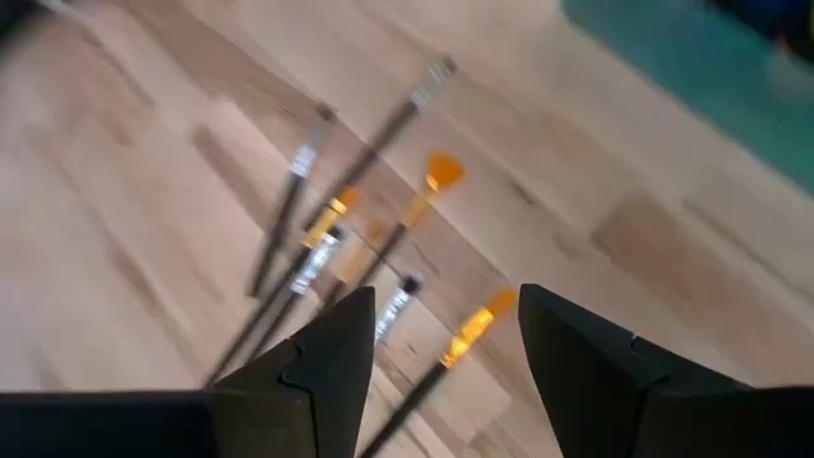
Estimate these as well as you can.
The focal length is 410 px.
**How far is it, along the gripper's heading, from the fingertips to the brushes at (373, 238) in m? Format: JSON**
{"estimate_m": 0.134}

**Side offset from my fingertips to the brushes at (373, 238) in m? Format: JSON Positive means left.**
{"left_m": 0.036}

